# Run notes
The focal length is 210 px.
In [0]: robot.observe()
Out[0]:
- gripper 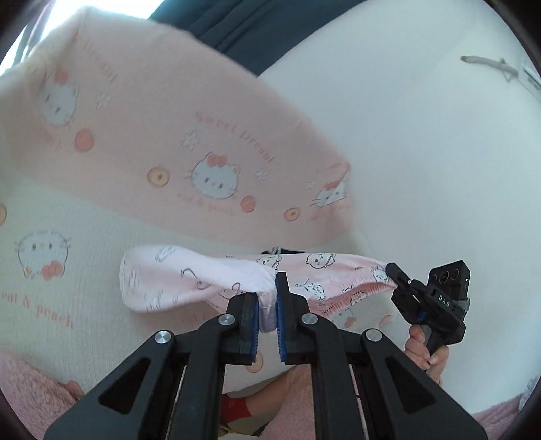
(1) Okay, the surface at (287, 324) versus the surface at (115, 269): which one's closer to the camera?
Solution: The surface at (287, 324).
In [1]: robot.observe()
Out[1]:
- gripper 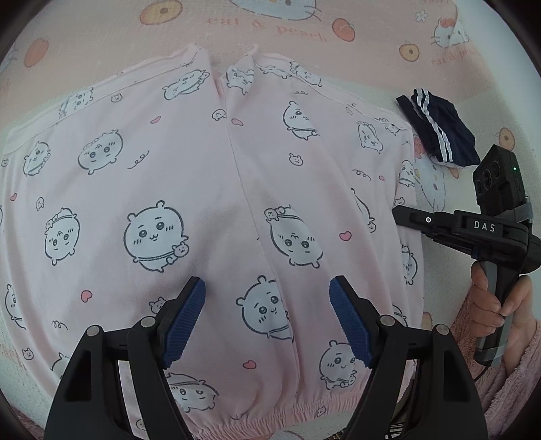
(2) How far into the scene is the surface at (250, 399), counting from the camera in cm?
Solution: 10.3 centimeters.
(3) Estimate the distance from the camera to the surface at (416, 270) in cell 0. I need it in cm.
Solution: 55.2 centimeters.
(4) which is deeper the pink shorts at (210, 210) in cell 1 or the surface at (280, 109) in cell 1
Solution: The surface at (280, 109) in cell 1.
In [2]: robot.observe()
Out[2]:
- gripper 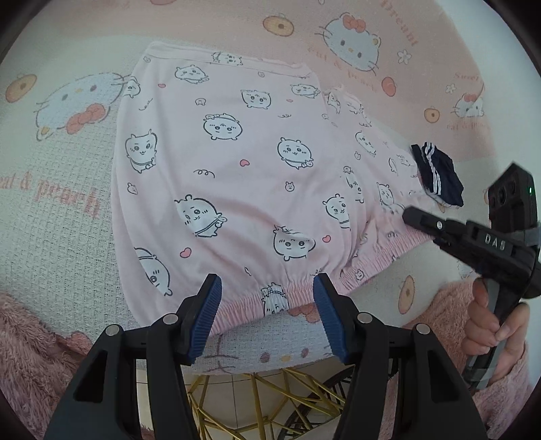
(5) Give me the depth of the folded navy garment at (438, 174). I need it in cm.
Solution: 32.2 centimeters.
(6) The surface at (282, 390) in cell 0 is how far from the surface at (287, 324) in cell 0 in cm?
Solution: 41.1 centimeters.
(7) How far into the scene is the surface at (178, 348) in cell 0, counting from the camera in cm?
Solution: 6.2 centimeters.
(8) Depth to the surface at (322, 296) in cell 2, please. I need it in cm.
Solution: 9.7 centimeters.
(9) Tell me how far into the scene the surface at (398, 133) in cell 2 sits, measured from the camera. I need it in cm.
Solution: 35.9 centimeters.
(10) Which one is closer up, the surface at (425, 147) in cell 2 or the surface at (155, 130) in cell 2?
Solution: The surface at (155, 130) in cell 2.
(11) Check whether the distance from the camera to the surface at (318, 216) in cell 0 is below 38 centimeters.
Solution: No.
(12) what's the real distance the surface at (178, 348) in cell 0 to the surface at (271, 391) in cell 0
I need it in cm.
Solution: 42.1 centimeters.
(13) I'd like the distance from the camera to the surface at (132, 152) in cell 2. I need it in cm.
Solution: 13.6 centimeters.
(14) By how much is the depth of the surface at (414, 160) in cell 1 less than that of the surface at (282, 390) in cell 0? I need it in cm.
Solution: 14.7 centimeters.
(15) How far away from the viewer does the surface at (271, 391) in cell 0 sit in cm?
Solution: 34.1 centimeters.
